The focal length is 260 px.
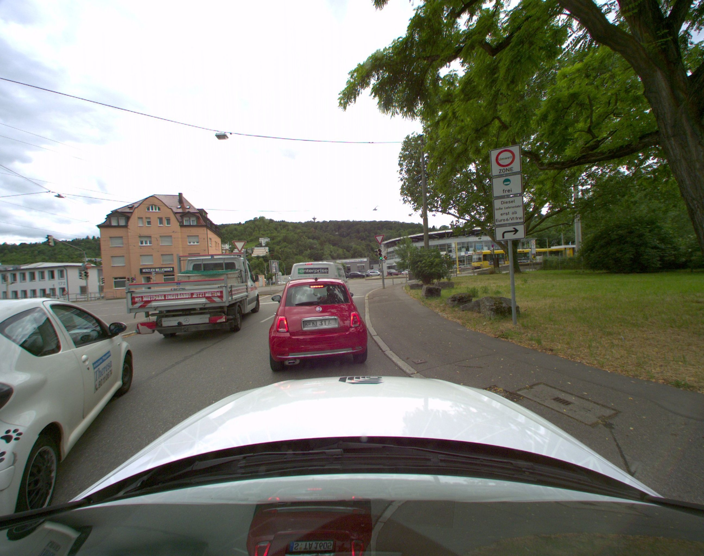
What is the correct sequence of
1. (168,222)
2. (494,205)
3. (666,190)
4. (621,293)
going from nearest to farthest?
(494,205), (621,293), (666,190), (168,222)

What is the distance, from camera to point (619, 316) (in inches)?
223

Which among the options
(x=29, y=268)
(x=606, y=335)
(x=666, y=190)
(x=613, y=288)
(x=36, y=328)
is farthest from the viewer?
(x=29, y=268)

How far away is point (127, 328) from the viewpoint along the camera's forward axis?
11.0 feet

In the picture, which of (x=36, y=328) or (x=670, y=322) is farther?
(x=670, y=322)

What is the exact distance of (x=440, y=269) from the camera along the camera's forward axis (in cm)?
1824

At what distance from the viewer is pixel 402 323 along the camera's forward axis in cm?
721

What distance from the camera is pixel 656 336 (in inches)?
169

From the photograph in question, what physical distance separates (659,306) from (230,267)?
11775 mm

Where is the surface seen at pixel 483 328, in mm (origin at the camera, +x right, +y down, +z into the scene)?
(2933, 1179, 6088)

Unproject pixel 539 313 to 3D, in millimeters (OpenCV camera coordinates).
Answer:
(4553, 918, 6586)

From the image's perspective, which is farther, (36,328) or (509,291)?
(509,291)

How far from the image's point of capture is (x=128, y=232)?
43.6m

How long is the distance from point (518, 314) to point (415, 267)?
39.2 feet

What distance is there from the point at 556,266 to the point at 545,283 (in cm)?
2113

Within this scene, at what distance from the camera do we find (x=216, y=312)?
7.12 meters

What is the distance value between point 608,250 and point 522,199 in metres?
20.2

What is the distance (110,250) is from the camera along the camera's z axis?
43.1m

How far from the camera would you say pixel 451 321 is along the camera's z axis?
7069 mm

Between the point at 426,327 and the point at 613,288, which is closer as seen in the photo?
the point at 426,327

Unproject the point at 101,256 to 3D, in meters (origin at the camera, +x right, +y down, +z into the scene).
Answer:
(-41.42, -3.25, 42.73)

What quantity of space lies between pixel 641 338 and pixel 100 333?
7846 millimetres

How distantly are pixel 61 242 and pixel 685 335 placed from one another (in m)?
38.0
